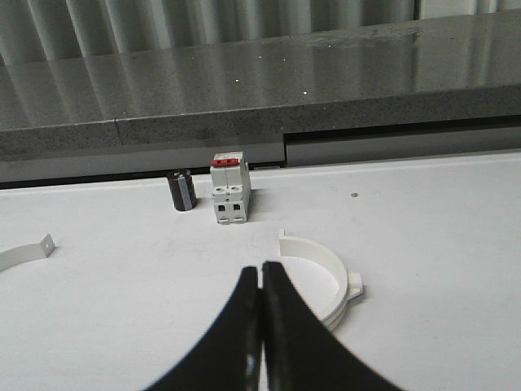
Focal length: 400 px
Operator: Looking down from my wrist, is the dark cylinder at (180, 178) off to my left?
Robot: yep
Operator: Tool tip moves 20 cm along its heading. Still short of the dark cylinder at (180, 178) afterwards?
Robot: yep
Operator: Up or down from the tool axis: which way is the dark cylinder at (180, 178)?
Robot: down
